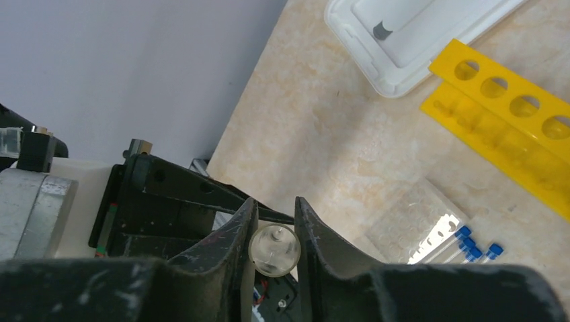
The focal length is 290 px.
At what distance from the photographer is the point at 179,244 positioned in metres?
0.18

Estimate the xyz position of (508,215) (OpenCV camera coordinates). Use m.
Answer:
(0.268, 0.063, 0.345)

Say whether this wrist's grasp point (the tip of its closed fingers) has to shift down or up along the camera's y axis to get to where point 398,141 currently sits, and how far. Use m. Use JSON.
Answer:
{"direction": "up", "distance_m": 0.053}

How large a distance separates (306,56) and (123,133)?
0.39 metres

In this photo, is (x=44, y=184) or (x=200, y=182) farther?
(x=200, y=182)

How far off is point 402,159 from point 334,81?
6.99 inches

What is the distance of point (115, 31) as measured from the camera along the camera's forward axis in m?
0.46

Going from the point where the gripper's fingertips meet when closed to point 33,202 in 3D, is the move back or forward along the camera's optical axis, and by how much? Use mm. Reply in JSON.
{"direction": "back", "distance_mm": 32}

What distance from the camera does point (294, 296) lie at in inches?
20.34

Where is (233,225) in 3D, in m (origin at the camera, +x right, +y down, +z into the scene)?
(-0.018, 0.022, 0.102)

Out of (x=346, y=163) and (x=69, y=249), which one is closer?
(x=69, y=249)

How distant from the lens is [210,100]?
0.65 meters

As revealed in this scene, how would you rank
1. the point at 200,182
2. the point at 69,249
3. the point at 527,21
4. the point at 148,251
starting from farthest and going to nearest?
1. the point at 527,21
2. the point at 200,182
3. the point at 148,251
4. the point at 69,249

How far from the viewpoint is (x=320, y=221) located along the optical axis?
10.9 centimetres

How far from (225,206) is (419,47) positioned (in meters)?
0.37

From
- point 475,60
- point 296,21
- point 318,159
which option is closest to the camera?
point 475,60

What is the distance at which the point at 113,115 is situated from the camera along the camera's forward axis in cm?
53.9

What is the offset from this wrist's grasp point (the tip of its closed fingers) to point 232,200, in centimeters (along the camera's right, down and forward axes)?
(-3.3, 0.6, 5.2)

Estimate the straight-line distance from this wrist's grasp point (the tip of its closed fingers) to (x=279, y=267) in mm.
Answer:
43

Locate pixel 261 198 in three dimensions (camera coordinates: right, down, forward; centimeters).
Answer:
(-4.7, 7.3, 58.9)

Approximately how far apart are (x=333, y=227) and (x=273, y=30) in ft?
1.32

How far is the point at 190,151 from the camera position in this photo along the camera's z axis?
70.8 cm

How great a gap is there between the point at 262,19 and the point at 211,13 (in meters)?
0.12

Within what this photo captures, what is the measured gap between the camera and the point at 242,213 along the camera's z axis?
0.379 ft

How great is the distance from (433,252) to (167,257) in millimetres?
354

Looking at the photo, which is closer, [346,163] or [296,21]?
[346,163]

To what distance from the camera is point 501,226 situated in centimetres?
34.9
